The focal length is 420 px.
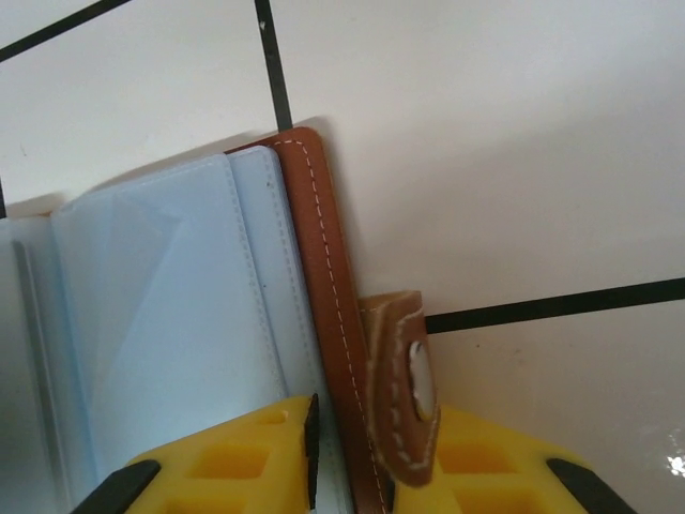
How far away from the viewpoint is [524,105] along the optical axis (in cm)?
8.5

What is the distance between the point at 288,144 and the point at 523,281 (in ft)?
0.19

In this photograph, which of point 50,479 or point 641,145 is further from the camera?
point 50,479

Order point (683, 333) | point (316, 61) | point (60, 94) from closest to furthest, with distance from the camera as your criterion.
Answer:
point (683, 333)
point (316, 61)
point (60, 94)

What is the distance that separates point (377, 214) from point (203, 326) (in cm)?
4.8

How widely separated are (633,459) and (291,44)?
0.11 meters

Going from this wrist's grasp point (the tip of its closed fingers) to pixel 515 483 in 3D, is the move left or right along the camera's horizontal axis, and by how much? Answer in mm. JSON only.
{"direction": "right", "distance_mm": 22}

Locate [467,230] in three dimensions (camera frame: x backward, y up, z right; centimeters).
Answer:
(-8.9, 0.6, 2.6)

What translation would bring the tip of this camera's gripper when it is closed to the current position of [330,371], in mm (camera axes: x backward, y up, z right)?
(2, 11, -5)

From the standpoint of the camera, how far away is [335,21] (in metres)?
0.10

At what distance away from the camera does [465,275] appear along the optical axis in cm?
8.9

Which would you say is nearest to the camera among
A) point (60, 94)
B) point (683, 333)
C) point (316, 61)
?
point (683, 333)

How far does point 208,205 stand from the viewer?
0.10 metres

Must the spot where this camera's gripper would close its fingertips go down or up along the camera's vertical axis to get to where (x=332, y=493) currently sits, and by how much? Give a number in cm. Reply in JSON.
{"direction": "down", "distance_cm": 1.7}

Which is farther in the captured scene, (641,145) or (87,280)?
(87,280)

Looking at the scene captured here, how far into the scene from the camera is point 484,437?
0.07 m

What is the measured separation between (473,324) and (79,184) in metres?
0.11

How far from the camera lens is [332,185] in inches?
3.75

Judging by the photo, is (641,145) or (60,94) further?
(60,94)

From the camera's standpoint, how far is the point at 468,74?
8.8 centimetres

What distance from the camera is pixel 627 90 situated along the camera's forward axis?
0.08 metres

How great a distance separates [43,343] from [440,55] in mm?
121

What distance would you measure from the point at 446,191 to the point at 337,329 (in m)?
0.04

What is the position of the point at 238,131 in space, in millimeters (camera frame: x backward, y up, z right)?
(-105, 32, -26)

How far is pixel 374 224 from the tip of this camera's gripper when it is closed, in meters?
0.04

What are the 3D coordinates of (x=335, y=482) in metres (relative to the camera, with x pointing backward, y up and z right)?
(-0.092, -0.048, -0.001)

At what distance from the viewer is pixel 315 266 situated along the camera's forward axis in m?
0.09
